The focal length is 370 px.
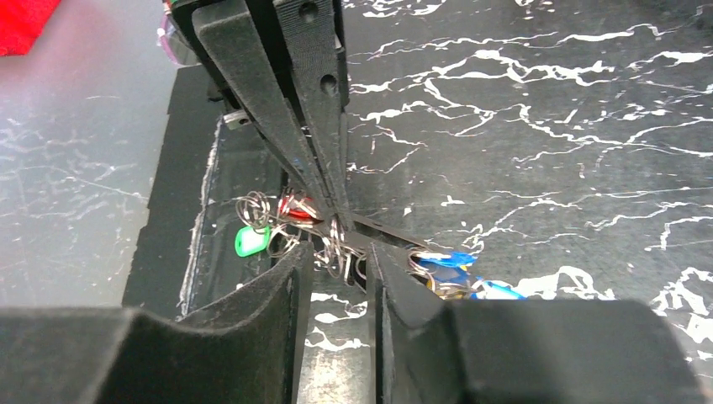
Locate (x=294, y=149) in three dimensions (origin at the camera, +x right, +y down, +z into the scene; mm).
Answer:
(-30, -27, 175)

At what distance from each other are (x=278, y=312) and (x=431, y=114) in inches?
10.71

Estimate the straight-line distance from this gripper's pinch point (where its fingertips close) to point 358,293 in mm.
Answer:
120

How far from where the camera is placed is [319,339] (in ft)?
0.818

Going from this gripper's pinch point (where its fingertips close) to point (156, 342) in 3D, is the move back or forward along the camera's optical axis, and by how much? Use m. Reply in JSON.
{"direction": "back", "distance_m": 0.110}

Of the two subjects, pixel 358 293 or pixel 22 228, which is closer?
pixel 358 293

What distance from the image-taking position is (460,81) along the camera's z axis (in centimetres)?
33.2

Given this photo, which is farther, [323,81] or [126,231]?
[126,231]

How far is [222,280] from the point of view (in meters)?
0.281

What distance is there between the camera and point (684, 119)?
0.933 ft

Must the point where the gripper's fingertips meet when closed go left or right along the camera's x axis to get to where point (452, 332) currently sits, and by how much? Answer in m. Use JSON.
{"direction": "right", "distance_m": 0.017}

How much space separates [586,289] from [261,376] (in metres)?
0.243

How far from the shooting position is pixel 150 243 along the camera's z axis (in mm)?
300

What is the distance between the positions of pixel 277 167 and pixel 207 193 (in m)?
0.065

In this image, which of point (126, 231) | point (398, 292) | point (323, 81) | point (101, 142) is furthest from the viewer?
point (101, 142)

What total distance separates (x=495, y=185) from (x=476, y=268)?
6.9 centimetres

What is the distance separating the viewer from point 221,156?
1.092ft

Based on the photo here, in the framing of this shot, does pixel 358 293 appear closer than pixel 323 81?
No

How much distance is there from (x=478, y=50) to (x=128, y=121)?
355mm

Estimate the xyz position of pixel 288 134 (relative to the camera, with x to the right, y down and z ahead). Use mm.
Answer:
(-32, -34, 172)

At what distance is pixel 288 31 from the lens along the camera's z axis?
0.146 m

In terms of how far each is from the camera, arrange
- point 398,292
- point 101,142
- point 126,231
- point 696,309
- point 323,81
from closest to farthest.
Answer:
point 398,292 < point 323,81 < point 696,309 < point 126,231 < point 101,142

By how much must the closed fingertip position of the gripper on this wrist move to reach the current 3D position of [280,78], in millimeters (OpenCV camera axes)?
(-27, -76, 18)

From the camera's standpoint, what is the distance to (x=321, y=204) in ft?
0.625

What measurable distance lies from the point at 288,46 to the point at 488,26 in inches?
11.19

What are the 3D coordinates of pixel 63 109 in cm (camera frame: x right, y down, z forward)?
(-32.0, -10.4, 39.2)

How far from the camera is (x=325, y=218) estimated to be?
195 mm
